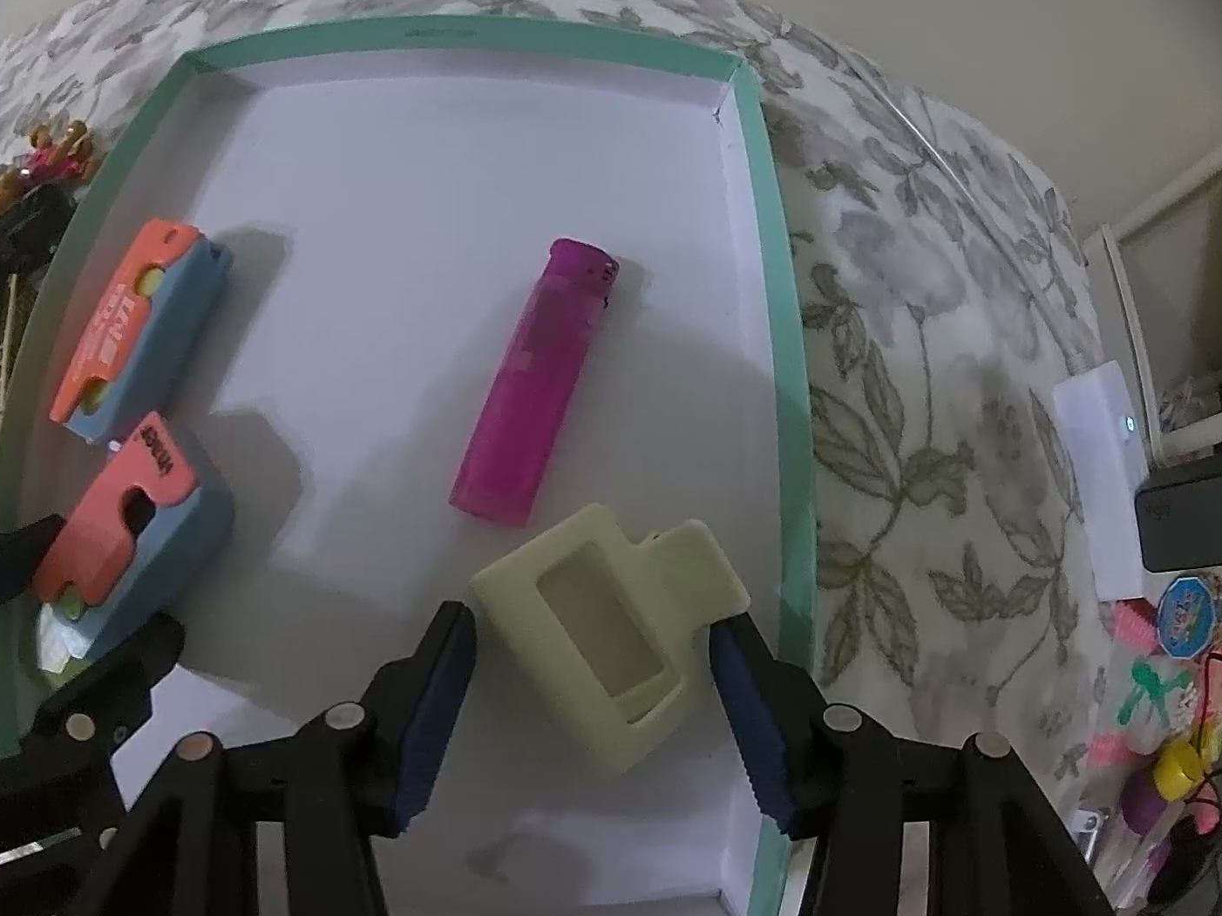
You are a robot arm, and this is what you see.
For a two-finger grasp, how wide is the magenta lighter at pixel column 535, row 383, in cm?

2.0 cm wide.

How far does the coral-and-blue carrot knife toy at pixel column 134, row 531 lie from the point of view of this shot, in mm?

About 98 mm.

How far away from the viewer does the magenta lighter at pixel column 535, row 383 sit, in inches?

That's 5.1 in.

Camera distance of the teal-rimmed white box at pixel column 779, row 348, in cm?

Close to 13.3 cm.

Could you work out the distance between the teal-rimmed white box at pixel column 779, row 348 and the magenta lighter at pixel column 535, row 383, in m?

It comes to 0.065 m.

